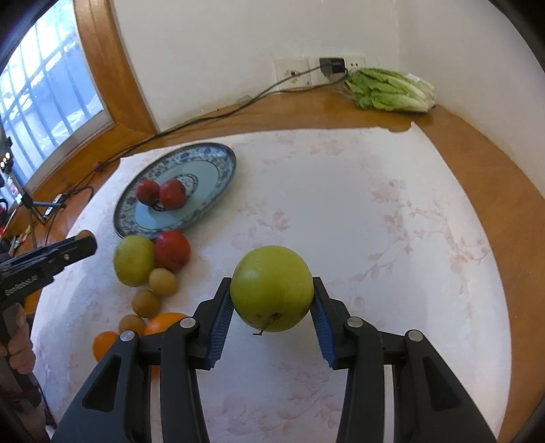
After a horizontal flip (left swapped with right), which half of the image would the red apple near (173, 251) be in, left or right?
right
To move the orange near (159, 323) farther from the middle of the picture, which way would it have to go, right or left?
left
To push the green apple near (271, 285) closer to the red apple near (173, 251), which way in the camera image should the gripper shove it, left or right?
left
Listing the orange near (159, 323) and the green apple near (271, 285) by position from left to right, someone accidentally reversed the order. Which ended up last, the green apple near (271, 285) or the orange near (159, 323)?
the orange
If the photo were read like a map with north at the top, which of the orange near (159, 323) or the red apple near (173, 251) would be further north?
the red apple
